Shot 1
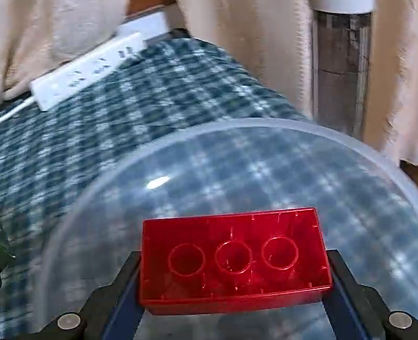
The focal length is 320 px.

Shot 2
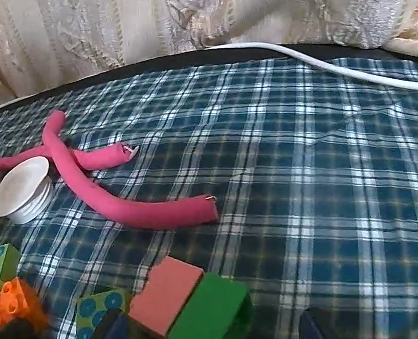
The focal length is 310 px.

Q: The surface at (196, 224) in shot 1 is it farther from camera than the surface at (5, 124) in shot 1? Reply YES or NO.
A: NO.
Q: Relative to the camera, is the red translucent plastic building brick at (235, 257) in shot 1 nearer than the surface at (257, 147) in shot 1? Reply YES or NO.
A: YES.
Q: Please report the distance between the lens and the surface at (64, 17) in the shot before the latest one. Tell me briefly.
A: About 35.8 cm.
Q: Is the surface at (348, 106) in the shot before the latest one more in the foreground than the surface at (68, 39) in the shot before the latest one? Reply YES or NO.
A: NO.
